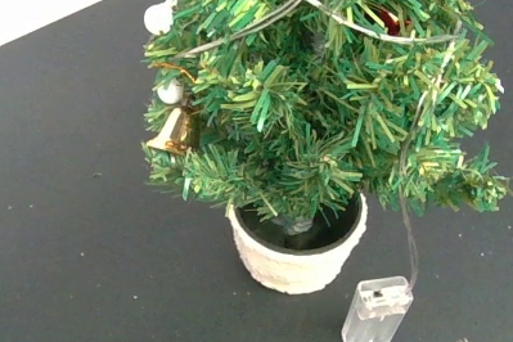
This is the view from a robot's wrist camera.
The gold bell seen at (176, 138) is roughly one inch across.
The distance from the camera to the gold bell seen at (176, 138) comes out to eleven inches.
